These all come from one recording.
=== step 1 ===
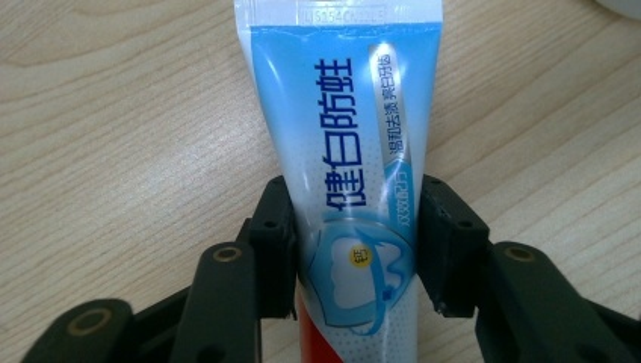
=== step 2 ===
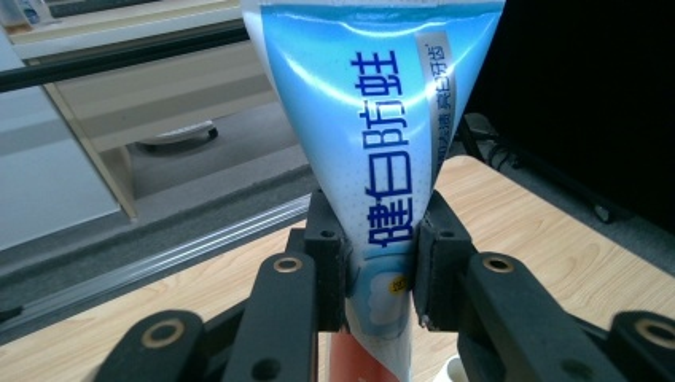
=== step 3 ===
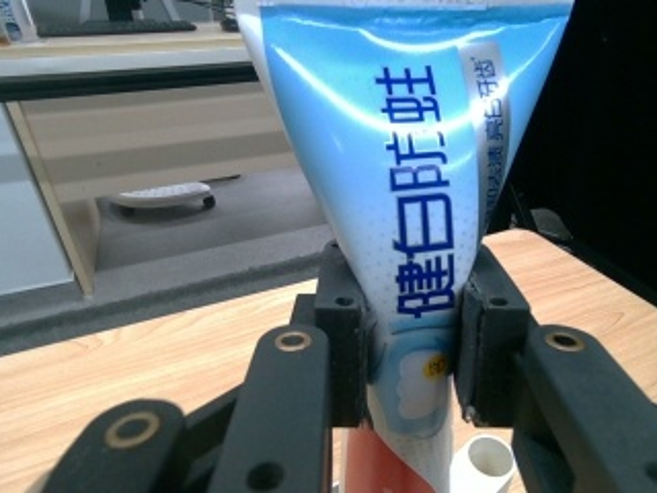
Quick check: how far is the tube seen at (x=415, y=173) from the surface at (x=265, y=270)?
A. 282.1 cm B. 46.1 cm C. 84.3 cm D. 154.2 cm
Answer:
D
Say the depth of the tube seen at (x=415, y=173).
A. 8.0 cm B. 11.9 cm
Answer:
A
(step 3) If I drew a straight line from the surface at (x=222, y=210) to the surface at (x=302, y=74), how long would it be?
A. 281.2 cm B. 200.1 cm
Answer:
B
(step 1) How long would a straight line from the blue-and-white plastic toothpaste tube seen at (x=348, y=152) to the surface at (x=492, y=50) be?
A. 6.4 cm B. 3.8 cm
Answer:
A
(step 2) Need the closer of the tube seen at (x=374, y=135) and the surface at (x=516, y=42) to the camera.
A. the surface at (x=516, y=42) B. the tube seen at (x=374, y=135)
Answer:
B
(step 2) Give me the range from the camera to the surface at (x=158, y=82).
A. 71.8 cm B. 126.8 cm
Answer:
B
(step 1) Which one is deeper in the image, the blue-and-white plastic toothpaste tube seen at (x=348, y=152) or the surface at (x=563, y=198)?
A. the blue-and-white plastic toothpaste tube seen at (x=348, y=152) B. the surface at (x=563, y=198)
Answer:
B
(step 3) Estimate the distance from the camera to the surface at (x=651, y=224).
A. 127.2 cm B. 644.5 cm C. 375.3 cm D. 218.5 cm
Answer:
A
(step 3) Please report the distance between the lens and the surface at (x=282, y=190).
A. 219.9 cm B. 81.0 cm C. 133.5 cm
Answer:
A
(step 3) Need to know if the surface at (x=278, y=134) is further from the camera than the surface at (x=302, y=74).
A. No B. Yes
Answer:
B
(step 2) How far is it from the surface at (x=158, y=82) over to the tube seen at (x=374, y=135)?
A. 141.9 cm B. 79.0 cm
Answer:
A
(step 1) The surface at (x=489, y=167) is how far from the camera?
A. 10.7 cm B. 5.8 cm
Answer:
A
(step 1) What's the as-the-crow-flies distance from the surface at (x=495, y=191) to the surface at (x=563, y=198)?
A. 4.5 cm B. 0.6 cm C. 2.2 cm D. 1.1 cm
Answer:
C
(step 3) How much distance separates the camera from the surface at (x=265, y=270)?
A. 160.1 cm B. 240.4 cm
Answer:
A
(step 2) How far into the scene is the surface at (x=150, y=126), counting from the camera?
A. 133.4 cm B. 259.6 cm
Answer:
A
